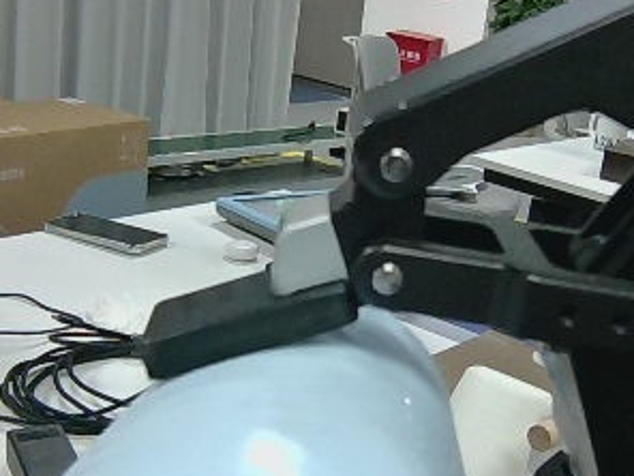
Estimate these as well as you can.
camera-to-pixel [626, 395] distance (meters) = 0.175
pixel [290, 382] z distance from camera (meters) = 0.159
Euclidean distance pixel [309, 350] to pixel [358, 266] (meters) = 0.019
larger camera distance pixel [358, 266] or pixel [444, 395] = pixel [444, 395]
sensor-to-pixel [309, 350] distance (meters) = 0.175
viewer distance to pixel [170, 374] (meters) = 0.174
